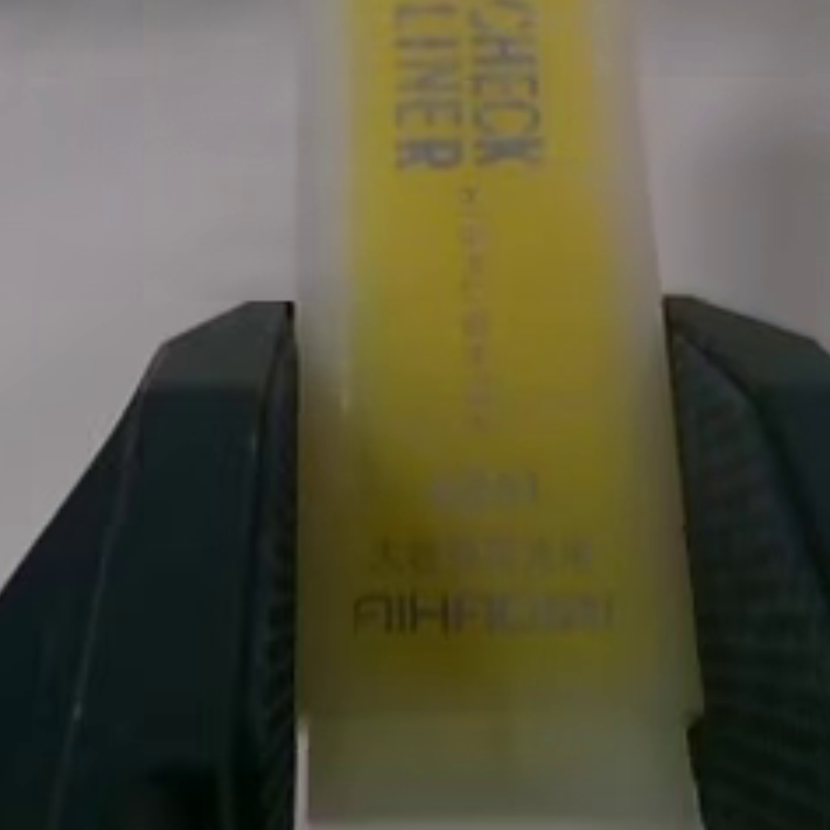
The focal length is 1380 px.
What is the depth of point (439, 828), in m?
0.076
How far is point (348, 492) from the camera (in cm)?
8.2
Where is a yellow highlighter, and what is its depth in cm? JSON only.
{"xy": [495, 628], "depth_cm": 7.9}
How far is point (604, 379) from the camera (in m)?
0.084
